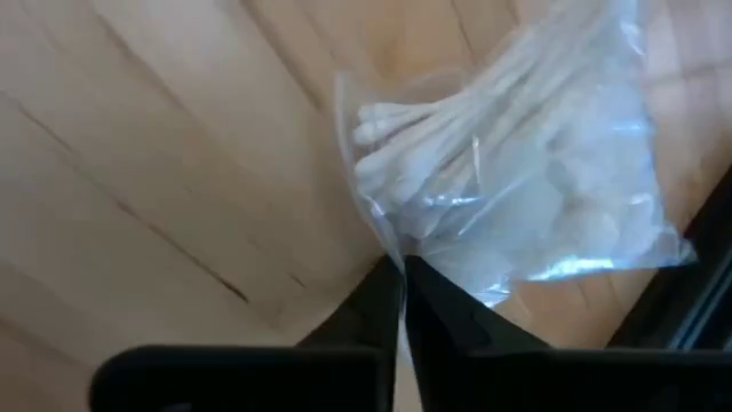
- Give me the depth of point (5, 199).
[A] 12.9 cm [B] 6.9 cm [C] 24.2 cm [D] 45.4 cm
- B
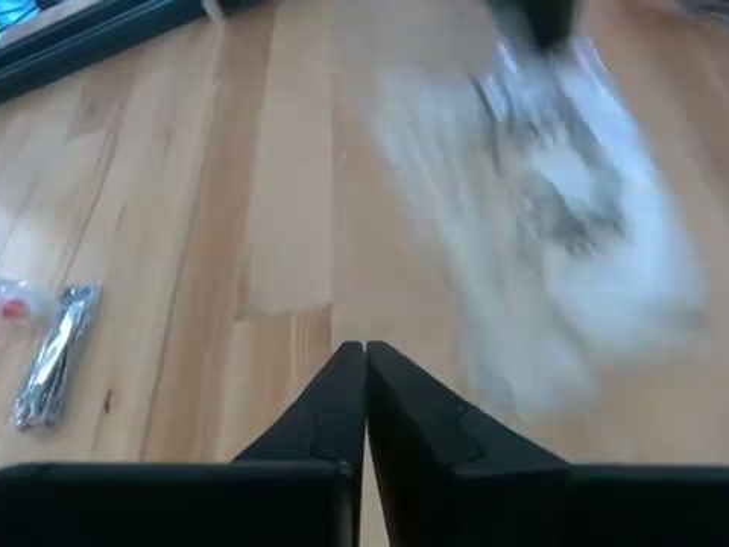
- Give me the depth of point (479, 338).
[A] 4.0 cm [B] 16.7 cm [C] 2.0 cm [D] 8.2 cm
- B
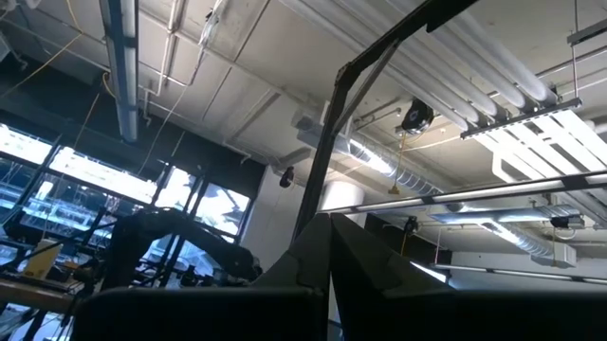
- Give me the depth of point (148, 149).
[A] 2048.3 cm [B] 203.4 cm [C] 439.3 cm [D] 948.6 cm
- C
